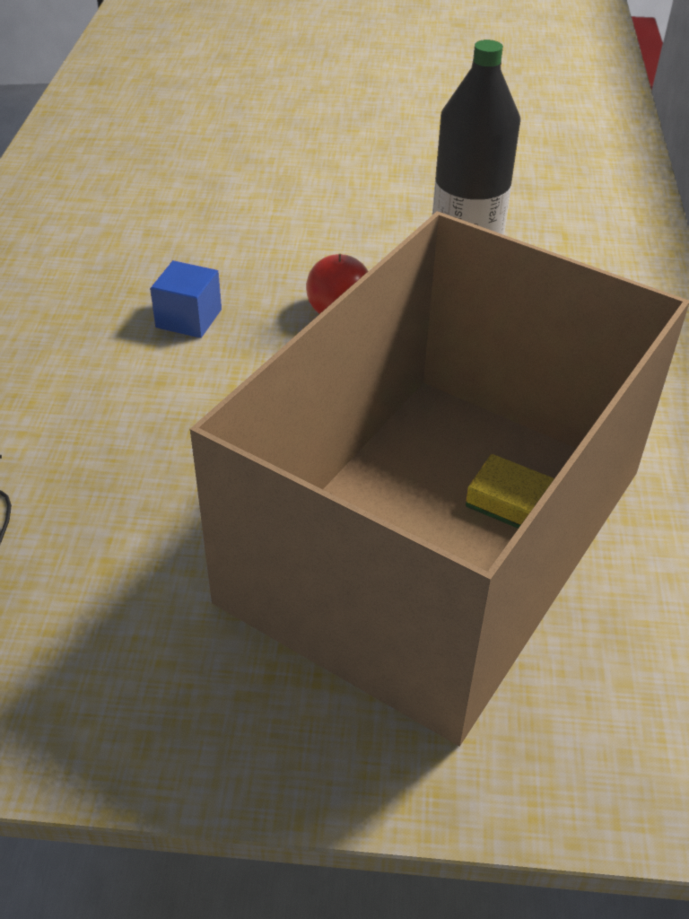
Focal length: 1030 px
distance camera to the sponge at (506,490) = 100.6 cm
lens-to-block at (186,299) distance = 118.2 cm
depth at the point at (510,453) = 108.3 cm
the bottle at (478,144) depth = 110.6 cm
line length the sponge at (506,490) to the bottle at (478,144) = 38.4 cm
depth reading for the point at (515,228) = 139.7 cm
